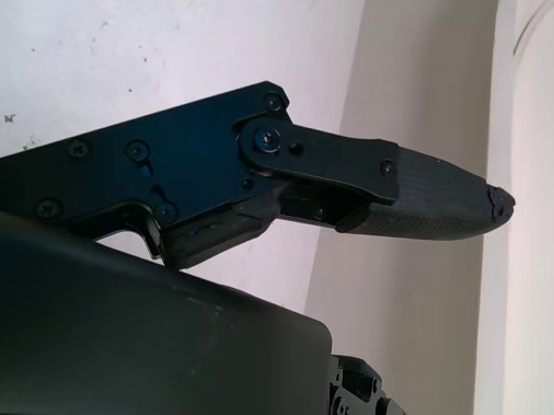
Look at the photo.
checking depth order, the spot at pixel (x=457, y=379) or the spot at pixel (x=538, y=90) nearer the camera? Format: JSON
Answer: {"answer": "spot at pixel (x=457, y=379)"}
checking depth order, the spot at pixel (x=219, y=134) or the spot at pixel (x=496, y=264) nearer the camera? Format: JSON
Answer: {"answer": "spot at pixel (x=219, y=134)"}
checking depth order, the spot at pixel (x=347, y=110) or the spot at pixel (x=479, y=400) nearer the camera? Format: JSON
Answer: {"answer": "spot at pixel (x=479, y=400)"}
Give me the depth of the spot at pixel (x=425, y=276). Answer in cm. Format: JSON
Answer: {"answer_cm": 63.1}
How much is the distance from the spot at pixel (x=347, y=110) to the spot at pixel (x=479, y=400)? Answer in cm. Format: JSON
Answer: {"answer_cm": 51.6}
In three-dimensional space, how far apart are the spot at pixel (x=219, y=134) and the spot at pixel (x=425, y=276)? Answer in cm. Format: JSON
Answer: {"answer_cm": 60.4}
